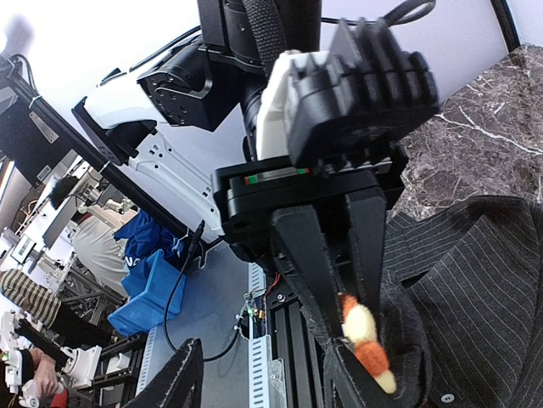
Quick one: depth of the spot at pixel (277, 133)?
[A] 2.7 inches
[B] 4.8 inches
B
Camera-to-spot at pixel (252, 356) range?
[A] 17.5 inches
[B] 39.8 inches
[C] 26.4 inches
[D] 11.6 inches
A
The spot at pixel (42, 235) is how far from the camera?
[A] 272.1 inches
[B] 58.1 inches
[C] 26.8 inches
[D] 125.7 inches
C
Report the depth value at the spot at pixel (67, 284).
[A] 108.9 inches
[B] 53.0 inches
A
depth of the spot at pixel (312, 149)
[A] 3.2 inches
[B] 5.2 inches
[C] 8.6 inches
A
